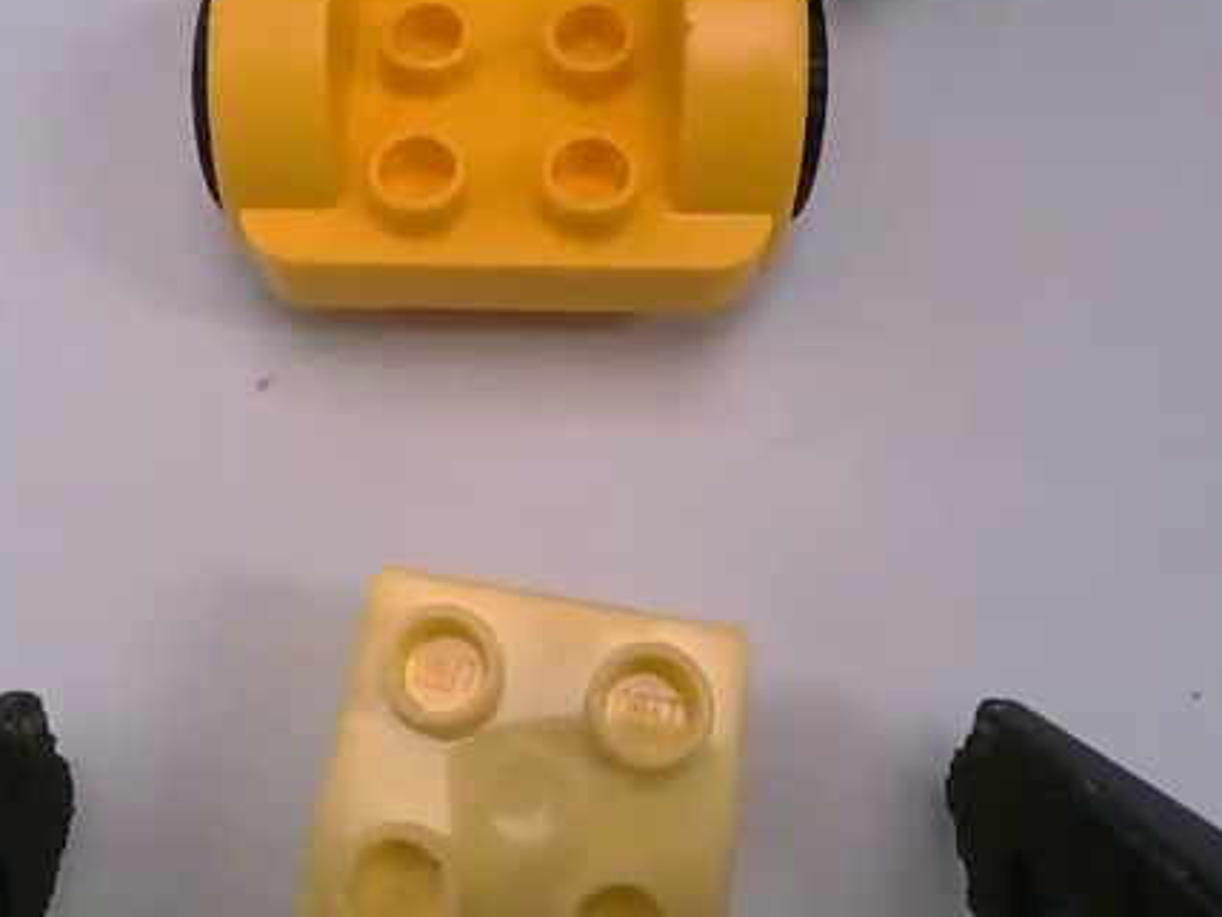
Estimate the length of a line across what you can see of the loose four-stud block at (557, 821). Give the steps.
Physical span ~ 3.2 cm
Edge pixels: (321, 798), (736, 840)
Span in the image = sqrt((736 - 321)**2 + (840 - 798)**2) = 417 px
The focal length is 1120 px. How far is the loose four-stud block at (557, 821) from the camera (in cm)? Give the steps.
Depth = focal length * physical span / span in the image = 1120 * 3.2 / 417 = 8.6 cm
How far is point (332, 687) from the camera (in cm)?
10.9
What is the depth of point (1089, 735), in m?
0.106
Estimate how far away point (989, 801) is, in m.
0.088
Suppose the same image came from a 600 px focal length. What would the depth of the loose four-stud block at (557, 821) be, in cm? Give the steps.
Depth = focal length * physical span / span in the image = 600 * 3.2 / 417 = 4.6 cm
